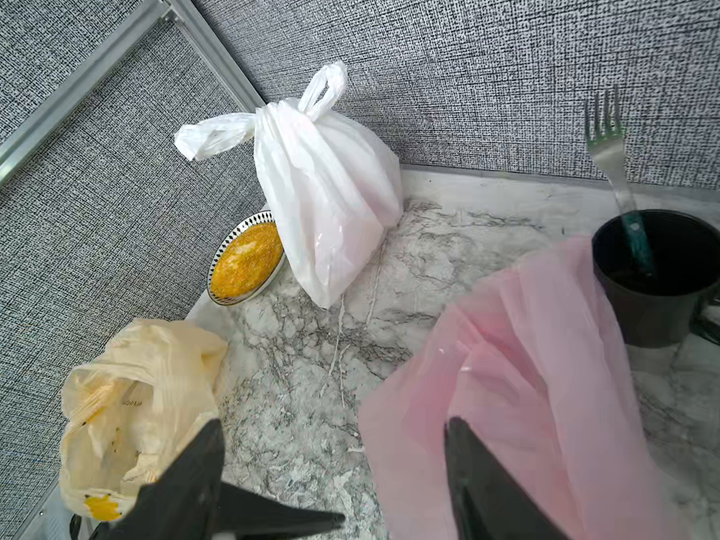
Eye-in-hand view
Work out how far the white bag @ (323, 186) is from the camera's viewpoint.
approximately 438mm
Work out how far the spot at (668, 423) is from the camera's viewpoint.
approximately 314mm
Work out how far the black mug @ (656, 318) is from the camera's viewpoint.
approximately 294mm
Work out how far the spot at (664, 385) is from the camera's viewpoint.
approximately 327mm
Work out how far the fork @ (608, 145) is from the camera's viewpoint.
approximately 288mm
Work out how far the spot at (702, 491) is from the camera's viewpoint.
approximately 288mm
